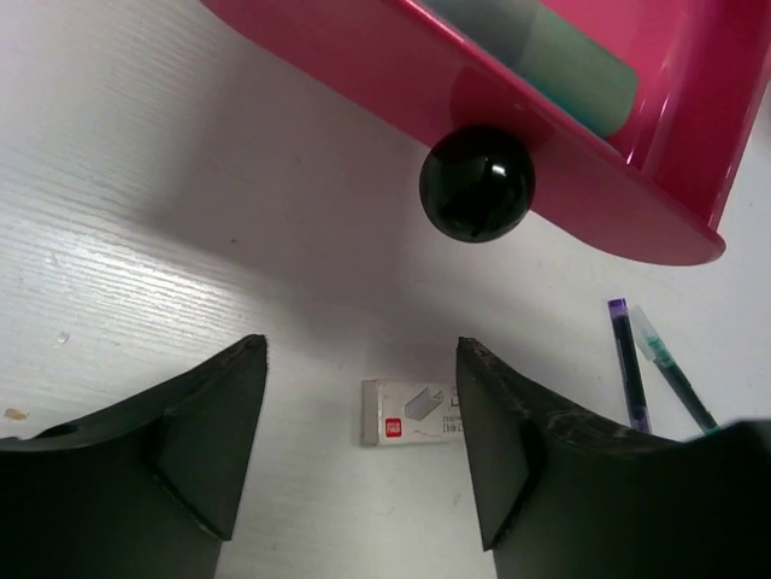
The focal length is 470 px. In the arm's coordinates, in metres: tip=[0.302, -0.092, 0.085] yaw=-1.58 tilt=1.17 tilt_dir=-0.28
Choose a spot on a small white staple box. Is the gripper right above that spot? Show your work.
Small white staple box: pixel (402, 413)
Spot straight below the gripper: (278, 360)
Gap right in the image ≈ 0.055 m
Gap up in the image ≈ -0.023 m
Image right, in the arm's axes = (cos(yaw), sin(yaw)) = (cos(-1.58), sin(-1.58)) = (-0.009, -1.000)
Image up, in the arm's axes = (-sin(yaw), cos(yaw)) = (1.000, -0.009)
Move = gap right · image right + gap up · image up = 0.055 · (-0.009, -1.000) + (-0.023) · (1.000, -0.009) = (-0.023, -0.055) m
Goal = tip + move = (0.302, -0.092) + (-0.023, -0.055) = (0.279, -0.147) m
Distance to move = √((-0.023)² + (-0.055)²) = 0.060 m
Lined up (within 0.02 m)? 0.060 ≥ 0.02, so no
